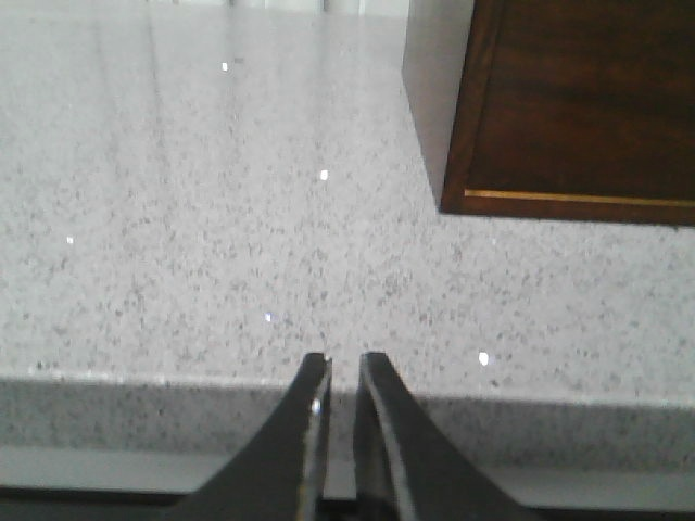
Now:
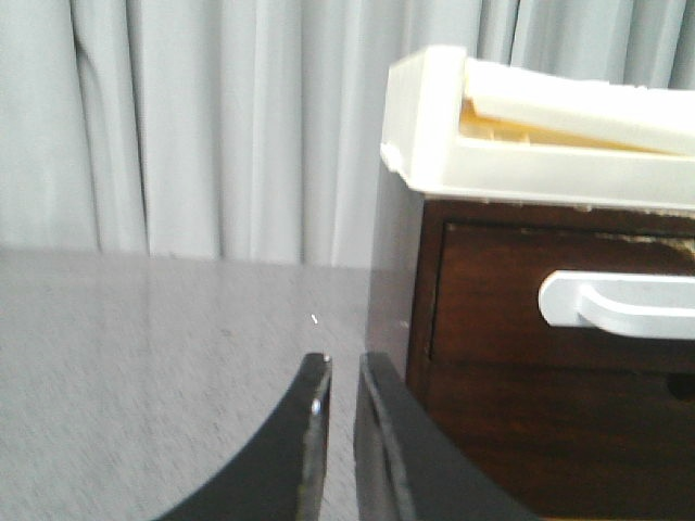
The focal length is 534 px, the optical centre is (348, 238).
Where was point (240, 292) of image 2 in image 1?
[254, 31]
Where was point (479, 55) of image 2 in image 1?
out of view
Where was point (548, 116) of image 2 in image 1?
out of view
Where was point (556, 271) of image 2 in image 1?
out of view
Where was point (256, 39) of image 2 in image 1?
out of view
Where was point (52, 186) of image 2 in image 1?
out of view
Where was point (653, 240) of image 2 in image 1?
out of view
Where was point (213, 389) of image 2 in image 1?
[227, 101]
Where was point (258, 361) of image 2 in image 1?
[278, 83]
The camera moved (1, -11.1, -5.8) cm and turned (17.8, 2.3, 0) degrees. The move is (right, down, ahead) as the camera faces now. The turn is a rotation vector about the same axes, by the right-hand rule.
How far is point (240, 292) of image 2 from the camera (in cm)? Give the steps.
In image 1: (254, 31)
Lens distortion: small
Corrected for the turn = (254, 31) rotated by (-17.8, -2.3, 0) degrees = (239, 206)
Parallax in y = 206 - 292 = -86 px
Pixels from centre = 206 - 238 = -32 px
Depth = (focal length * move down - pixels from centre * move ahead) / parallax = (534 * (-11.1) - (-32) * (-5.8)) / (-86) = (-5927.4 - 185.6) / (-86) = -6113 / (-86) = 71.1 cm
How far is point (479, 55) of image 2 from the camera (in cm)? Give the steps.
In image 1: out of view, so can't triangulate
Depth by eye ≈ 77.4 cm
